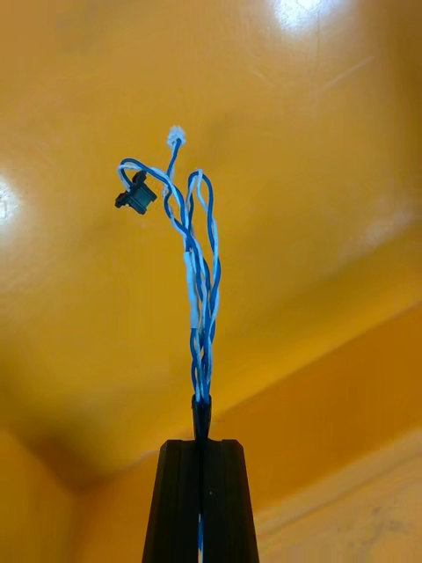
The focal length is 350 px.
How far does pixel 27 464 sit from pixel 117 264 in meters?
0.135

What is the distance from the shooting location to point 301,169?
171 mm

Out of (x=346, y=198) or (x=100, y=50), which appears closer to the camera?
(x=100, y=50)

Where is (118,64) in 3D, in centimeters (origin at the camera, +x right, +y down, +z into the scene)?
(-3.6, -9.2, 14.6)

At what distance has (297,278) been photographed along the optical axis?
19.0 cm

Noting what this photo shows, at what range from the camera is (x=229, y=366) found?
20.4 cm

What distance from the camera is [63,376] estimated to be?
19.4cm

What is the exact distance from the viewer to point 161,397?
0.206 metres

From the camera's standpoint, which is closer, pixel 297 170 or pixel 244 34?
pixel 244 34

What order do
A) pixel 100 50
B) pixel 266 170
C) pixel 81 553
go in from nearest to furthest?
pixel 100 50 → pixel 266 170 → pixel 81 553

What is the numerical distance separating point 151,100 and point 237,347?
0.135 meters

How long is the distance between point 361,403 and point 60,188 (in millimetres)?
182

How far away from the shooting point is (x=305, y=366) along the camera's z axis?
21.0 cm

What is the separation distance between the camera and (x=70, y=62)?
144 mm

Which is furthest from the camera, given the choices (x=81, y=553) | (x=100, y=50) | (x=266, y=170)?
(x=81, y=553)

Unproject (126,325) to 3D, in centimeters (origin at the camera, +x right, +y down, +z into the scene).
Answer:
(-4.2, 2.4, 18.8)

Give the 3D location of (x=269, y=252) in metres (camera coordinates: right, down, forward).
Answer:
(0.035, -0.015, 0.183)

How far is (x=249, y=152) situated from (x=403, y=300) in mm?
127

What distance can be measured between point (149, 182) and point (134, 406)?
13.0cm

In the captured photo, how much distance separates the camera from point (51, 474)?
0.214 meters

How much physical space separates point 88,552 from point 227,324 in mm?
147

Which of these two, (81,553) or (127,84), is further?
(81,553)

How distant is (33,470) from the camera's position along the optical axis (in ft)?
0.674
